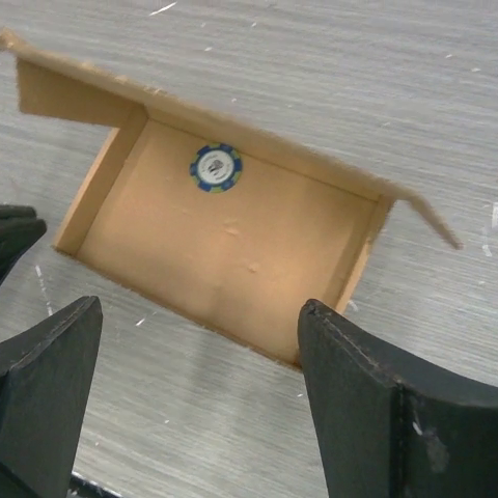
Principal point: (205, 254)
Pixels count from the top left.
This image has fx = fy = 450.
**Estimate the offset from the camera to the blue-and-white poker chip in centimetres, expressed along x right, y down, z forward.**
(0.8, -6.6, 34.4)

